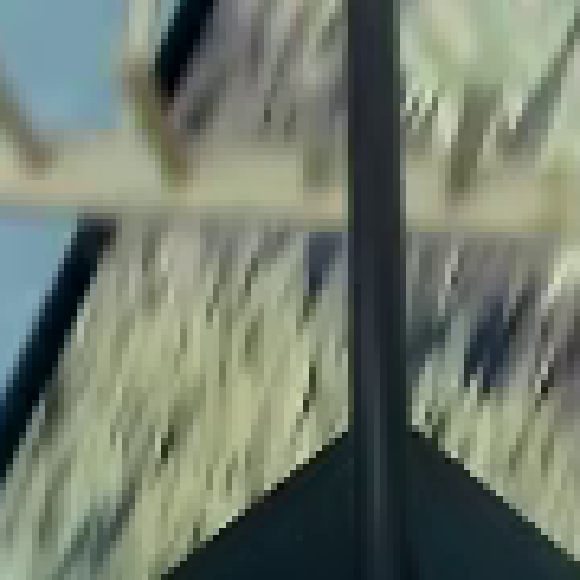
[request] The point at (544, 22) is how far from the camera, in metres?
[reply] Approx. 0.453 m
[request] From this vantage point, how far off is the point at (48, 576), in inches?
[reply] Approx. 16.9 in
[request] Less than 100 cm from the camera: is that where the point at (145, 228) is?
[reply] Yes
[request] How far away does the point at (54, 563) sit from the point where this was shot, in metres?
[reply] Approx. 0.429 m
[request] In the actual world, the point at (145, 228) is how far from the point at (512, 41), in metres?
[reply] Approx. 0.121 m
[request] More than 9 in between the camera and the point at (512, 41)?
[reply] Yes
